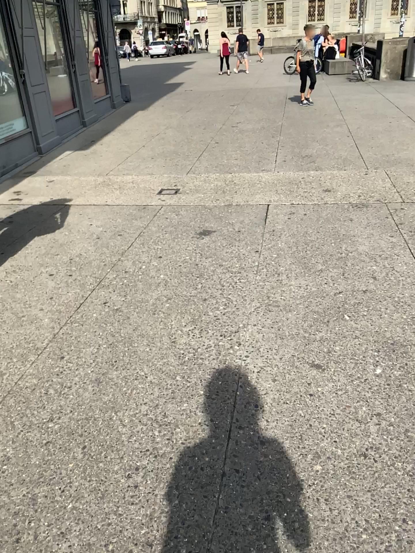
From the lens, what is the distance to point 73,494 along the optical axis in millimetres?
1712

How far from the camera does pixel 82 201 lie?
16.3 ft

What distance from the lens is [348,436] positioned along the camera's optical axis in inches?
74.5

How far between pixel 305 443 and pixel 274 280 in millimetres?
1412

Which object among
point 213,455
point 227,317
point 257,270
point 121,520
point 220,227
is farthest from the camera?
point 220,227

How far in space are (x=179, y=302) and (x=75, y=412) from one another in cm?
104

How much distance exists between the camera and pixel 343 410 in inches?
79.6

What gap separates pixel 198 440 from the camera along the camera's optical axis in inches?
75.2

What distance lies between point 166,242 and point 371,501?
263 centimetres

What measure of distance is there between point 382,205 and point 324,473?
3.16 m

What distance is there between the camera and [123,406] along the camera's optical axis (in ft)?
6.95

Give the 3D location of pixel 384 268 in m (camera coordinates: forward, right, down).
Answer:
(3.20, 1.24, -0.02)

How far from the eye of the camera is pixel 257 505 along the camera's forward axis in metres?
1.63

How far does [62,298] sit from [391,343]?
6.71 ft

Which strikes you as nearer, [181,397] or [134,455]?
[134,455]

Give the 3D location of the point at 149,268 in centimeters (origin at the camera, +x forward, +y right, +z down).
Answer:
(342, -43, -2)

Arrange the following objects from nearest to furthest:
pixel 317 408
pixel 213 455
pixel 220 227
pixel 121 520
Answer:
pixel 121 520 < pixel 213 455 < pixel 317 408 < pixel 220 227

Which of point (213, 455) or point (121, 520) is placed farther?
point (213, 455)

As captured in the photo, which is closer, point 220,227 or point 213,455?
point 213,455

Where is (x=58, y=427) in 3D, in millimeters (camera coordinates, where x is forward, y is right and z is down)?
(2016, -648, 687)

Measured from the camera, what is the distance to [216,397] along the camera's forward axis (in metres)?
2.14

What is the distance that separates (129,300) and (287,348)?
1097 mm

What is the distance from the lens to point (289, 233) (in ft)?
12.7
